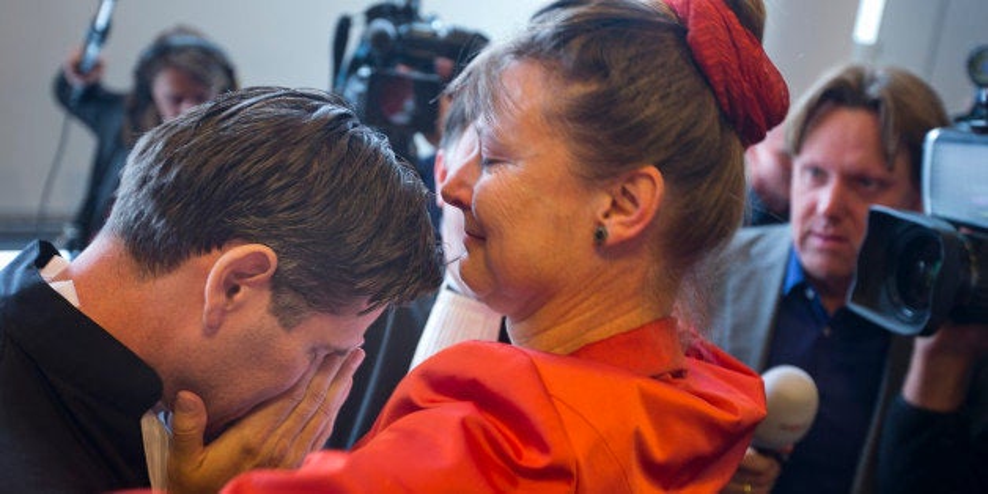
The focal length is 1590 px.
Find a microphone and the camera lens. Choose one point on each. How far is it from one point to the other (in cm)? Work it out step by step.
Microphone: pixel (785, 409), depth ≈ 149.4 cm
Camera lens: pixel (916, 272), depth ≈ 166.0 cm
Gap across the image ≈ 20.9 cm
Depth gap = 166.0 − 149.4 = 16.6 cm
Distance = √(gap across the image² + depth gap²) = √(20.9² + 16.6²) = 26.7 cm
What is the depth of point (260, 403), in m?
1.311
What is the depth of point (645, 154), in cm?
123.2
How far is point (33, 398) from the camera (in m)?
1.168
